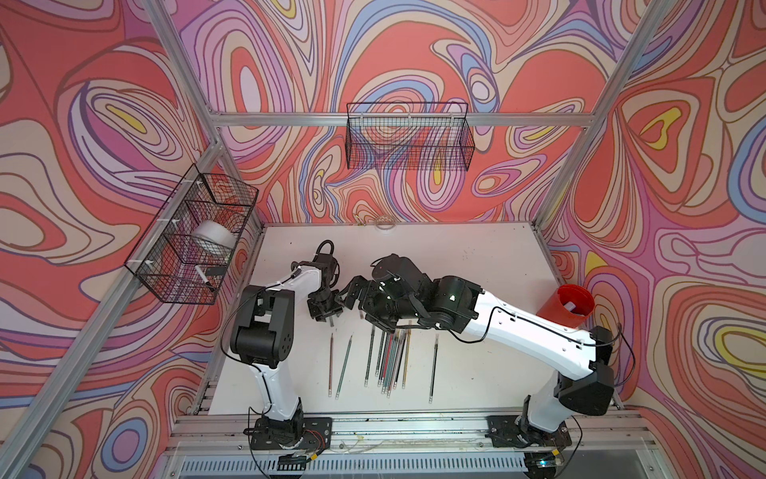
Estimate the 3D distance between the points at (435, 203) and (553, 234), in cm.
48.8
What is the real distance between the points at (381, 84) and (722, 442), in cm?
115.1
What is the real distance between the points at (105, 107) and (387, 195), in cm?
81.9
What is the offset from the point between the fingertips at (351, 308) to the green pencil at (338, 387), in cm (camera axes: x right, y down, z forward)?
-5.7, 25.6, 16.9
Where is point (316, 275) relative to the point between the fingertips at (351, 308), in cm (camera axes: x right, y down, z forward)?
-8.9, -7.0, 4.5
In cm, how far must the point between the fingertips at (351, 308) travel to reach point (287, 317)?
16.4
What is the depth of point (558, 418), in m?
0.564
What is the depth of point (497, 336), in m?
0.453
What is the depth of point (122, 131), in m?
0.620
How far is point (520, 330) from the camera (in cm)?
43.8
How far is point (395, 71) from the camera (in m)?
0.835
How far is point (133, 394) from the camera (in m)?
0.645
